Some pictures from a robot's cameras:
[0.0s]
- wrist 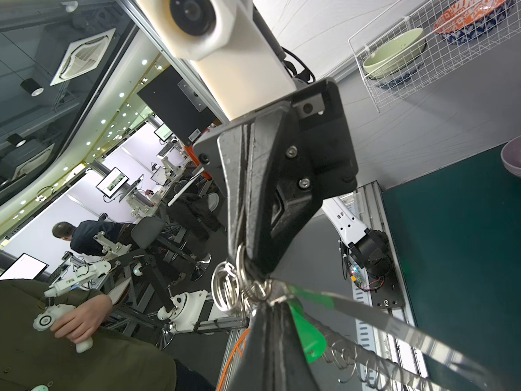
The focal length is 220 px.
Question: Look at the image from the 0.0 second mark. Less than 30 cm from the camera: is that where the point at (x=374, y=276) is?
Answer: no

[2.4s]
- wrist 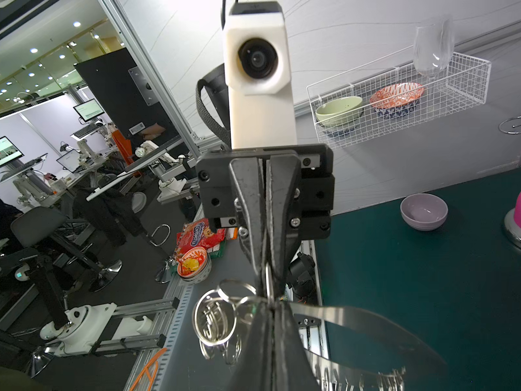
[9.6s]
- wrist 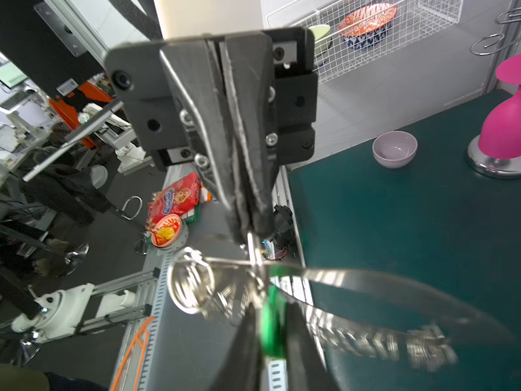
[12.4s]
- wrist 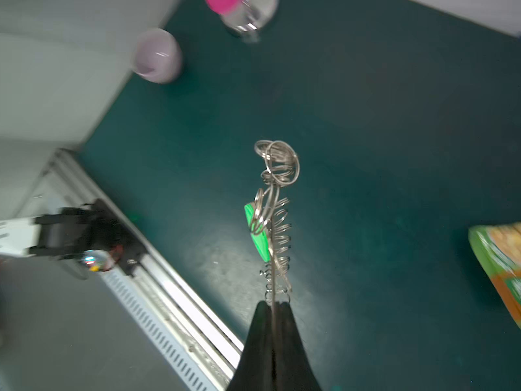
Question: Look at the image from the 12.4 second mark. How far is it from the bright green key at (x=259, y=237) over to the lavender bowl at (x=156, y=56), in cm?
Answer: 66.4 cm

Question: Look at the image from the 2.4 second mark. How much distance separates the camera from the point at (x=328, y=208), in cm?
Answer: 16.3 cm

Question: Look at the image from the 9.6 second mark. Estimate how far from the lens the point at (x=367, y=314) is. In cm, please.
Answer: 48.3 cm

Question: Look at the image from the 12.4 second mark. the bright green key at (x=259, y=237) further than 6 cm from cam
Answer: yes

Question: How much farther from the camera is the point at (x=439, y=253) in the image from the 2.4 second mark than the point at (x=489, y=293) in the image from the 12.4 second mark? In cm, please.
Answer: 25.5 cm

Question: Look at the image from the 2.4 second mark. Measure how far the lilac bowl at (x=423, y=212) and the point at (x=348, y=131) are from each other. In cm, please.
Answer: 37.6 cm

